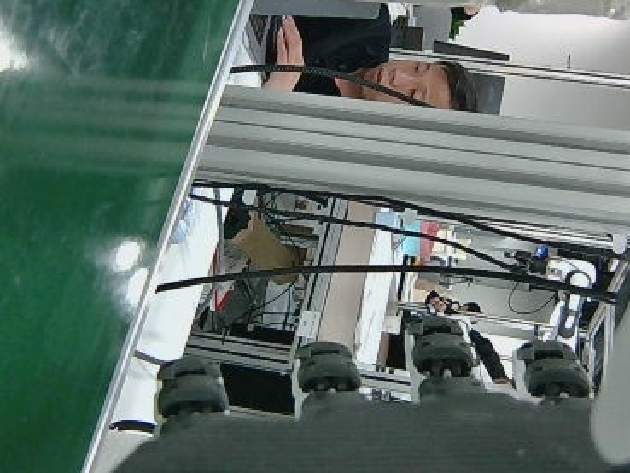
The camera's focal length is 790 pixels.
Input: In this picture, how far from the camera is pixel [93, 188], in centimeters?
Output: That's 25.9 cm.
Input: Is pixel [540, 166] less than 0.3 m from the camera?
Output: no
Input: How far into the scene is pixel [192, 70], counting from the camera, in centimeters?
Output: About 33.1 cm from the camera.
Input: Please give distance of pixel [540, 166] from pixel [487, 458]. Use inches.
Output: Around 15.5 in.
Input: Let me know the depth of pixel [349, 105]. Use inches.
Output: Close to 19.9 in.
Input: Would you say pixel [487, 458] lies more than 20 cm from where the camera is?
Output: no
